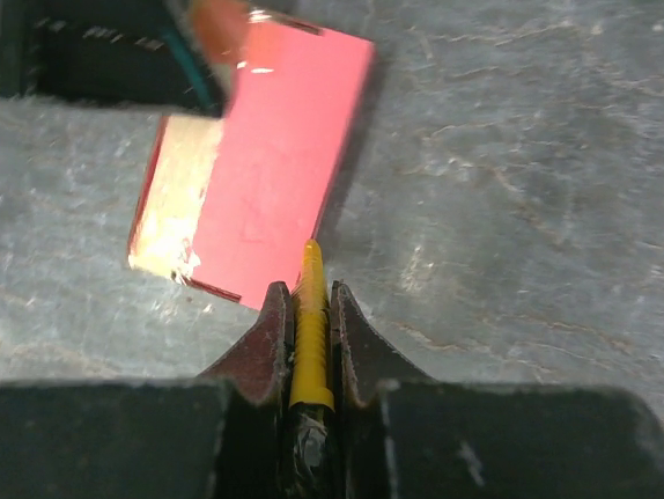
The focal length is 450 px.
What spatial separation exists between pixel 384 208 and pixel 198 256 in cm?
9.1

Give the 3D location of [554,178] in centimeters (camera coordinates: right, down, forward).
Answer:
(10.5, -3.3, 21.3)

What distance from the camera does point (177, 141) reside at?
0.645 feet

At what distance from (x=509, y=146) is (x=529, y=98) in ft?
0.075

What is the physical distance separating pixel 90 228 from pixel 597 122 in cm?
25.7

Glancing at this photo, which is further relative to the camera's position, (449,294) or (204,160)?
(449,294)

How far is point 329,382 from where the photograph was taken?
9.3 centimetres

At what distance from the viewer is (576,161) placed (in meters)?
0.211

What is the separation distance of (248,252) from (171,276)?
38 mm

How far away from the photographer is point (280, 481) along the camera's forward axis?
2.81 inches

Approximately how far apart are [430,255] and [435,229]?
13 millimetres

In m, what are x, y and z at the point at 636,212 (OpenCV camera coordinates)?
(0.142, -0.017, 0.213)

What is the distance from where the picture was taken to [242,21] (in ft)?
0.611

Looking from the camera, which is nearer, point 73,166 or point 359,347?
point 359,347

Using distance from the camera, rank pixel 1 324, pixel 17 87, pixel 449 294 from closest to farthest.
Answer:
pixel 17 87
pixel 449 294
pixel 1 324

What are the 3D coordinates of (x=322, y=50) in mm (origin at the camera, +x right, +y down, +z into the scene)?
(-4, -84, 188)

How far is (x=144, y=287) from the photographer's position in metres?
0.239

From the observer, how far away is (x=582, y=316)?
0.222 metres

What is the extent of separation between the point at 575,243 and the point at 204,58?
18.6 cm

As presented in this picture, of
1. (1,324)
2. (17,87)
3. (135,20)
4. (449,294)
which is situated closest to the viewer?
(17,87)

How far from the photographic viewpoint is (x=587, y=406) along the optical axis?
0.112 ft

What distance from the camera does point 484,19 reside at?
205mm

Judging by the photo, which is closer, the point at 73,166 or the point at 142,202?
the point at 142,202
